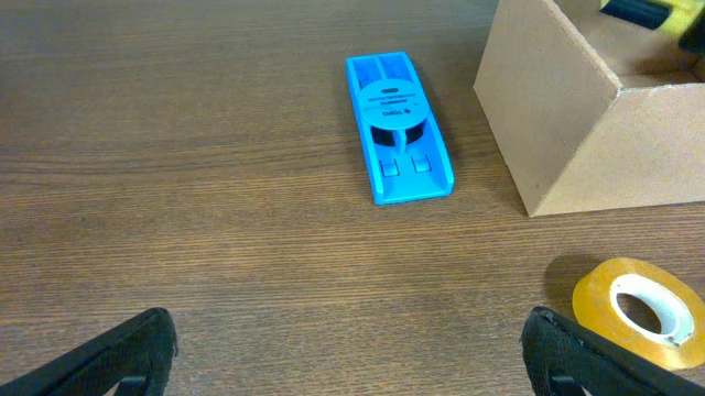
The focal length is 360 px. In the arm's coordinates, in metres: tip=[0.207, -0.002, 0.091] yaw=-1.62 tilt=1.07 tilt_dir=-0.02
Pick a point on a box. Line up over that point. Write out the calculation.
Box: at (590, 87)
Going straight down, the gripper lands at: (359, 383)
Gap right in the picture: about 0.111 m
Gap up in the picture: about 0.112 m
Picture right, in the arm's axes = (cos(yaw), sin(yaw)) = (cos(-1.62), sin(-1.62)) = (-0.049, -0.999)
Picture up, in the arm's axes = (-sin(yaw), cos(yaw)) = (0.999, -0.049)
Move = gap right * picture right + gap up * picture up = 0.111 * (-0.049, -0.999) + 0.112 * (0.999, -0.049) = (0.106, -0.116) m
Target = tip + move = (0.207, -0.002) + (0.106, -0.116) = (0.313, -0.118) m
Distance to move = sqrt(0.106^2 + (-0.116)^2) = 0.157 m
Lined up before the move (within 0.02 m)? 0.157 >= 0.02, so no
